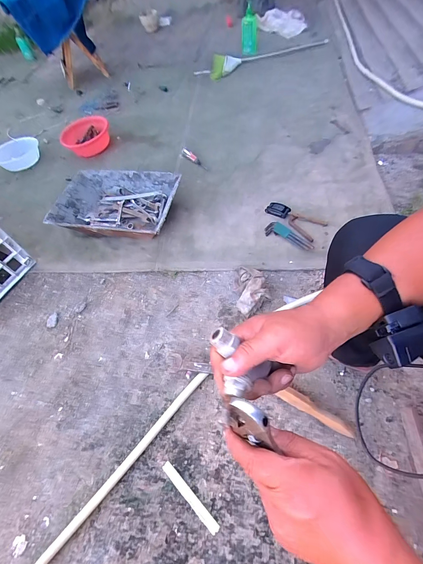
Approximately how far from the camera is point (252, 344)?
0.810 ft

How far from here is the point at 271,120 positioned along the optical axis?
48.81 inches

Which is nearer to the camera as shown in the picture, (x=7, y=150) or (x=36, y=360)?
(x=36, y=360)

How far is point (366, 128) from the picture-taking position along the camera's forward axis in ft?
3.755

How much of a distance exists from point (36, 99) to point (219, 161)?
4.223 ft

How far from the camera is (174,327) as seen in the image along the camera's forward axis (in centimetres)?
83.1

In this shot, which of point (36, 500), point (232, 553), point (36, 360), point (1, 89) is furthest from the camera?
point (1, 89)

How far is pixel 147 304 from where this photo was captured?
884mm

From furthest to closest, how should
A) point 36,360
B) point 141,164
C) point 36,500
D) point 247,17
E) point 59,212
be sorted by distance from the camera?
point 247,17, point 141,164, point 59,212, point 36,360, point 36,500

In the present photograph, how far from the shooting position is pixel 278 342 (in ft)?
0.798

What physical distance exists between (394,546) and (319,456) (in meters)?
0.071

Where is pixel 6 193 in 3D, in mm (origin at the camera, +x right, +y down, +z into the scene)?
(-900, -391, 1177)

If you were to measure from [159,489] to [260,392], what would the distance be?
1.833ft

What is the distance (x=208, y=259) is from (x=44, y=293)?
58.9 centimetres

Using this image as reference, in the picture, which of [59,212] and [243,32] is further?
[243,32]

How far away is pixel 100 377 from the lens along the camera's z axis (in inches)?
30.51

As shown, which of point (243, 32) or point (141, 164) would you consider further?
point (243, 32)

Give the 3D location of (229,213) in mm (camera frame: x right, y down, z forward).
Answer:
(66, -255, 1001)

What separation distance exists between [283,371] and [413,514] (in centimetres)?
60.3

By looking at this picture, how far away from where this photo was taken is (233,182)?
1080mm

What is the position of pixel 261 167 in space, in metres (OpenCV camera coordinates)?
(0.209, -0.483, 1.130)

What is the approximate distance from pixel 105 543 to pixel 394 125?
1648 millimetres

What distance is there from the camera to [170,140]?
1.264 m
